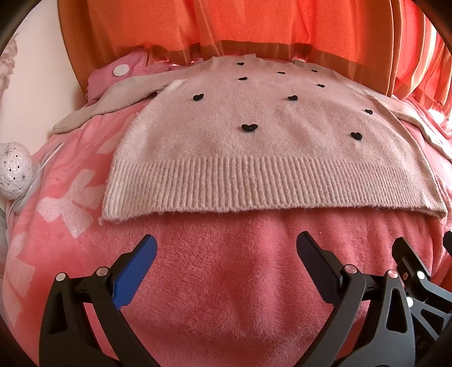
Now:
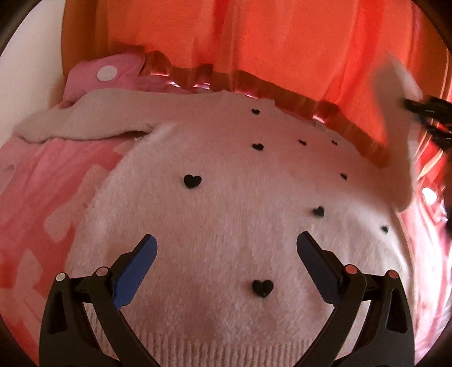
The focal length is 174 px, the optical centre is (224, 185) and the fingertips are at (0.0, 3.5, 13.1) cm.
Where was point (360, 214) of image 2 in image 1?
[336, 100]
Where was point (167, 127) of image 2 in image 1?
[176, 82]
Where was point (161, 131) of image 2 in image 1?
[173, 84]
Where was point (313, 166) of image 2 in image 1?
[290, 82]
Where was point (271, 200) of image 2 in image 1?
[253, 97]
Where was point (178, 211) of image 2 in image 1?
[191, 110]
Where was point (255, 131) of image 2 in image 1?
[241, 72]
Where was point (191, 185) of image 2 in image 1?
[197, 99]
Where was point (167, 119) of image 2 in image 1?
[175, 79]
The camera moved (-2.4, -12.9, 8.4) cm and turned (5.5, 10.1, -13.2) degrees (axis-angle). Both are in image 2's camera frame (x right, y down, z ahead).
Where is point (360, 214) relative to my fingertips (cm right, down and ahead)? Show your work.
Same point in image 1: (336, 100)
Lens distortion: too large to triangulate
Estimated depth ≈ 20.8 cm
Right of the camera ≈ 21.2 cm
Down from the camera ≈ 4.6 cm
Offset = (right, down, depth) - fingertips = (21.2, 4.6, 20.8) - (0.0, 3.5, 13.1) = (21.2, 1.1, 7.7) cm
Would the fingertips close on that exact spot? no
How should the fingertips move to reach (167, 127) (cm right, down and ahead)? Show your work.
Same point in image 1: (176, 82)
Lens distortion: too large to triangulate
Estimated depth ≈ 23.8 cm
Right of the camera ≈ -8.5 cm
Down from the camera ≈ -8.6 cm
Offset = (right, down, depth) - fingertips = (-8.5, -8.6, 23.8) - (0.0, 3.5, 13.1) = (-8.5, -12.1, 10.7) cm
Would the fingertips close on that exact spot? no
